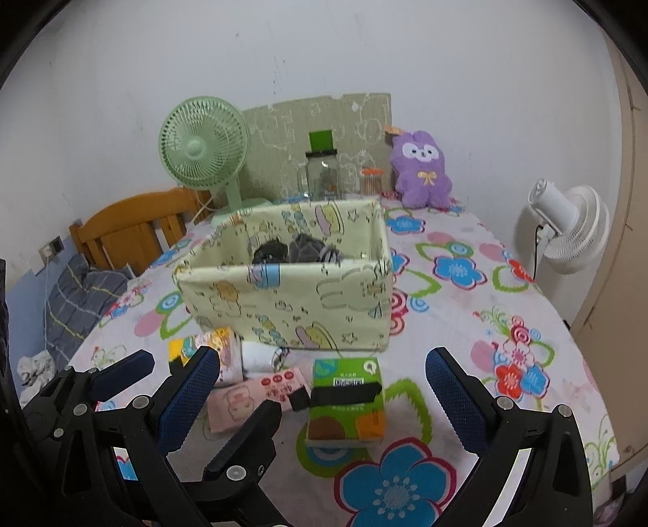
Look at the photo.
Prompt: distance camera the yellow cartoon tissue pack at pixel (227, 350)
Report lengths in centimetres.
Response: About 20.3 centimetres.

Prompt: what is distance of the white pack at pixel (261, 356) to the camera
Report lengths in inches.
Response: About 8.6 inches.

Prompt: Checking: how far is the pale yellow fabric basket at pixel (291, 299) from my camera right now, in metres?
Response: About 0.199 metres.

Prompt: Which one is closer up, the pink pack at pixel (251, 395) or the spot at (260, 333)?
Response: The pink pack at pixel (251, 395).

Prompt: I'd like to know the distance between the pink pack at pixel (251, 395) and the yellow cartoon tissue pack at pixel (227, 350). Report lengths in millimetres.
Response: About 45 millimetres.

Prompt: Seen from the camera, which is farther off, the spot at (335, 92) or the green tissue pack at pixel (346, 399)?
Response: The spot at (335, 92).

